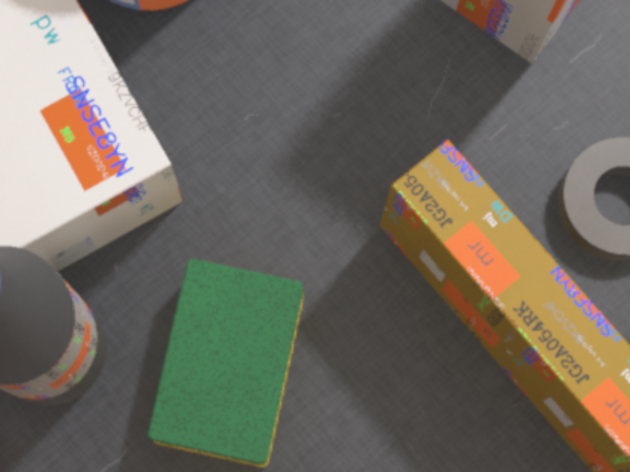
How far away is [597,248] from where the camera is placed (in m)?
0.788

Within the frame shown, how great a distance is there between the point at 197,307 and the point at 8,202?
110 mm

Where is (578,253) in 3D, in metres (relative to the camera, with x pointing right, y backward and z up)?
(0.140, -0.804, -0.009)

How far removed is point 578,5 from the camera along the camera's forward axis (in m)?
0.831

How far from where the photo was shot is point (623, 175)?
0.812 metres

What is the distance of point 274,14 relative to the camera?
828 millimetres

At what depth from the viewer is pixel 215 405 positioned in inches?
29.37

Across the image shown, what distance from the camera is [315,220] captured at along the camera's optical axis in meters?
0.805

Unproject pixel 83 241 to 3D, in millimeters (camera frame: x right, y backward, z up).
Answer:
(-120, -769, -3)

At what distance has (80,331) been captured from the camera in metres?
0.695

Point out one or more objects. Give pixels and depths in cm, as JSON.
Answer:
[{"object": "box", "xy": [533, 317], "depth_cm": 69.9}, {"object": "bottle", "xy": [11, 320], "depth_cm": 61.3}]

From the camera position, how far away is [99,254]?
2.625ft
